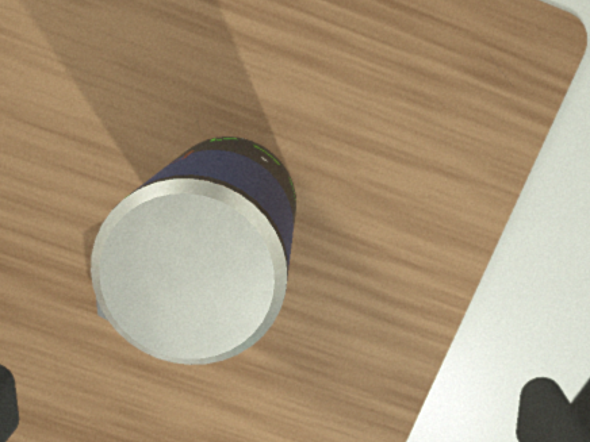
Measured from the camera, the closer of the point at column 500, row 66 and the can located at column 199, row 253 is the can located at column 199, row 253.
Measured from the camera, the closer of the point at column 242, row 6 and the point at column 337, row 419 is the point at column 242, row 6.
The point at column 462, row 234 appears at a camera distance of 14 in.
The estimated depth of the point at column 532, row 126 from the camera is 13 in.
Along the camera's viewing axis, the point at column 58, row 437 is 15 in out.
